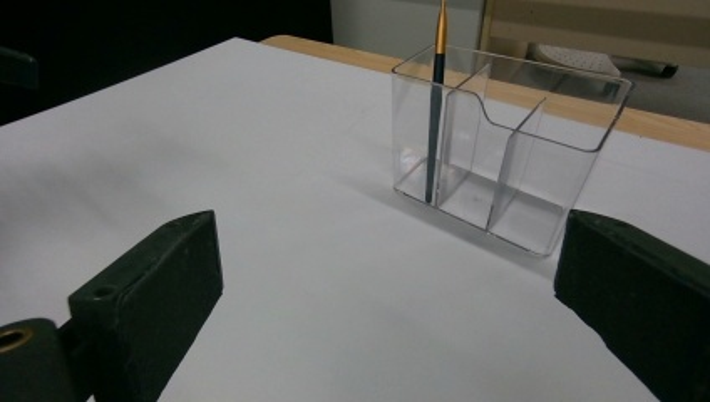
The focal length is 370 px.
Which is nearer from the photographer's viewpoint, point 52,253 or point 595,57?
point 52,253

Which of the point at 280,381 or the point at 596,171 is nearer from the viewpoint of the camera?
the point at 280,381

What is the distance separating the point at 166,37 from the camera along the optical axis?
125.4cm

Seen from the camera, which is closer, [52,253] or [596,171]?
[52,253]

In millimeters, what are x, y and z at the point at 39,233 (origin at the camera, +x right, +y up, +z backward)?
(-253, -27, -290)

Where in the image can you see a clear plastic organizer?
(511, 151)

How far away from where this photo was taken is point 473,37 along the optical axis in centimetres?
137.4

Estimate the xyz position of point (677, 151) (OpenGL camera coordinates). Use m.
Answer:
(0.277, 0.042, -0.310)

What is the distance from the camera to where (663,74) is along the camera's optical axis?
164.5 cm

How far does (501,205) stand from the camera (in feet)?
0.77

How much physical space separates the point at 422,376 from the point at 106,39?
4.471 ft

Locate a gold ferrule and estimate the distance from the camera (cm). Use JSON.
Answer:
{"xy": [442, 36], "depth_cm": 25.4}

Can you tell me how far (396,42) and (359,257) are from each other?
1.52m

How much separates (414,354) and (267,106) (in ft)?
1.09

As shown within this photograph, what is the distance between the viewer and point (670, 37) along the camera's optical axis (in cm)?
105.4

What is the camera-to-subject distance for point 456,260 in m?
0.24

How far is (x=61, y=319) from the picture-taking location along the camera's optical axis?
0.752ft

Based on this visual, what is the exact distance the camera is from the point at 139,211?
304mm

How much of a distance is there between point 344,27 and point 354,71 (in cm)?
136.4
